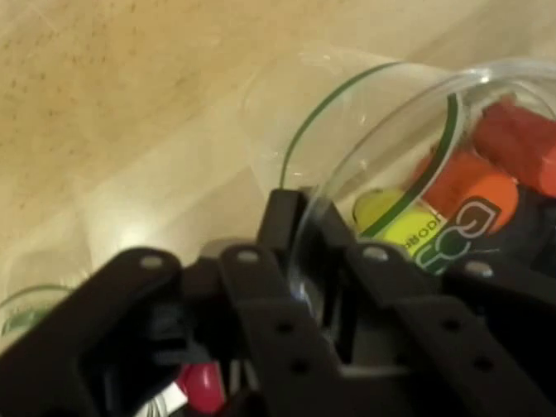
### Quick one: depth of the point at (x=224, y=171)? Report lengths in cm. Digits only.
34.3

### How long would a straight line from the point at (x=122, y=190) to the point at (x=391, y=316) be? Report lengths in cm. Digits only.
24.0

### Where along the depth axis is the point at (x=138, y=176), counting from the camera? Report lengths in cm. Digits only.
32.5

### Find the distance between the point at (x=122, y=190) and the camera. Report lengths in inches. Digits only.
12.8

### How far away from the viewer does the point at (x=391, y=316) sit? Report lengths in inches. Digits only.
4.4

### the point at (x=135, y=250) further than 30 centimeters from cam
no

